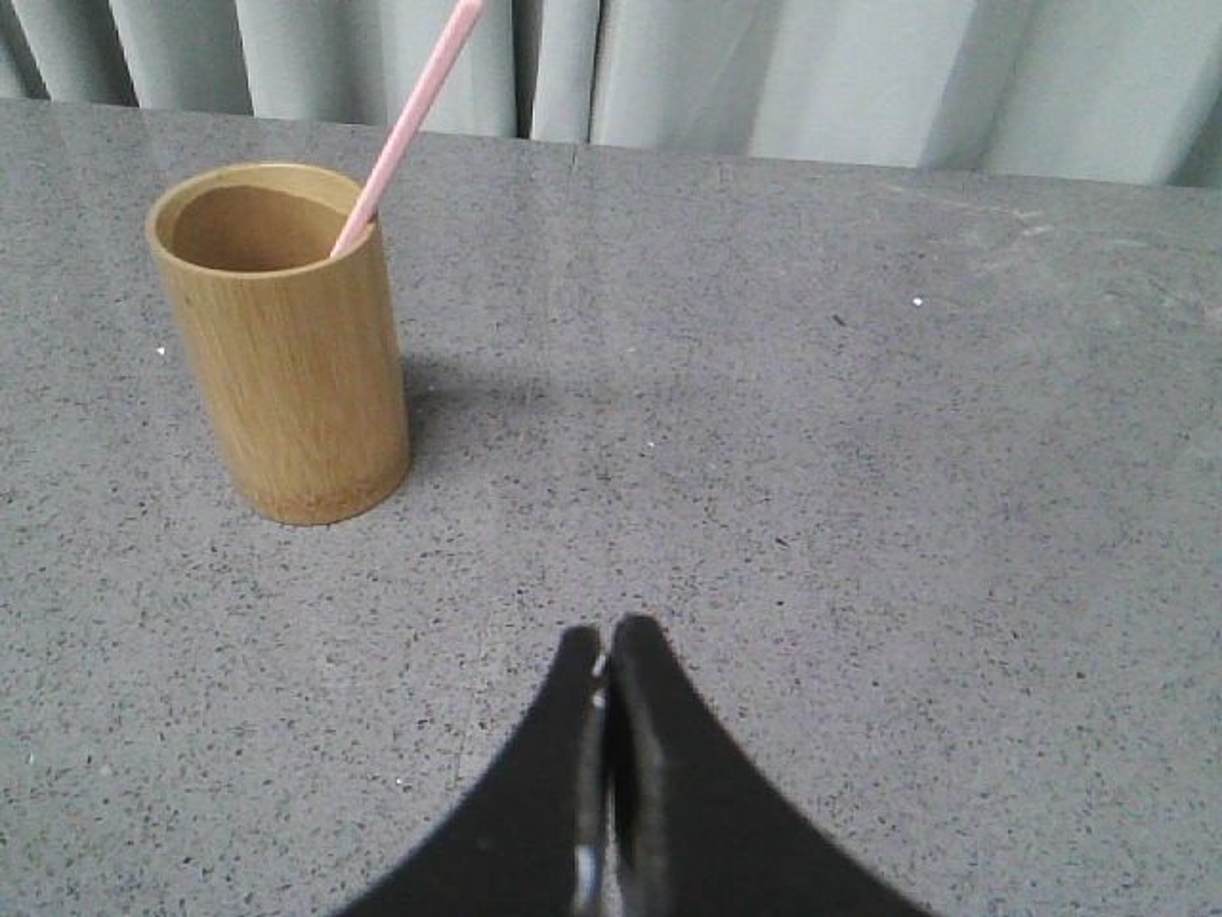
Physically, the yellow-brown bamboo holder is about 148 mm in length.
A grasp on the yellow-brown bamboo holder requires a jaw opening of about 76 mm.
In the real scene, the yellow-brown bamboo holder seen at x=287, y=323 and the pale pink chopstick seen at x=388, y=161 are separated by 67 mm, point to point.
